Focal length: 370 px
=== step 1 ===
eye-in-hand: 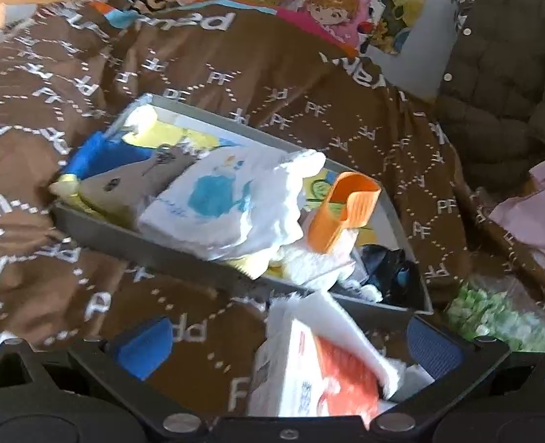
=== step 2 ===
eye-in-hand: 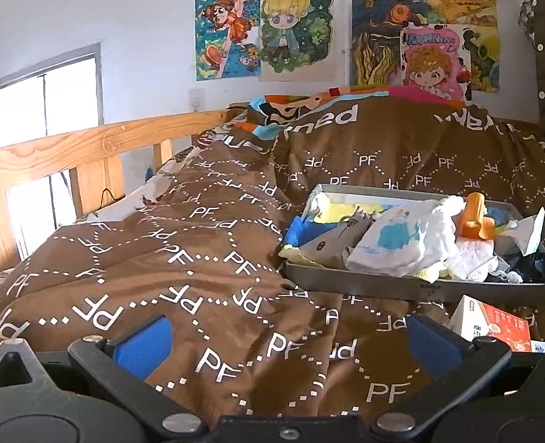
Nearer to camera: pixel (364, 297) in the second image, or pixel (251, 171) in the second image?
Pixel (364, 297) in the second image
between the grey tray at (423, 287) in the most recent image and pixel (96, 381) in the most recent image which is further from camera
The grey tray at (423, 287) in the most recent image
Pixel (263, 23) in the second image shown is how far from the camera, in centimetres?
115.6 cm
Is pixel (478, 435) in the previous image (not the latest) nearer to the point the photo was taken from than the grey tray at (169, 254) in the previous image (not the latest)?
Yes
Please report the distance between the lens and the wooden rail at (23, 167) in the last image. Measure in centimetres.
39.2 cm
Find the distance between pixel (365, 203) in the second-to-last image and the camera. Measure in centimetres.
34.7 cm
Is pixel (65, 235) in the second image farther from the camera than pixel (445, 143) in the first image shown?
No
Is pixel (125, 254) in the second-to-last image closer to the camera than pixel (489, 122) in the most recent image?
Yes
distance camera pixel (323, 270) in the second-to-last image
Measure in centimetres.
30.8 cm
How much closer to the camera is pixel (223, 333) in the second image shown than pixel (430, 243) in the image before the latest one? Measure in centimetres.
20.3 cm
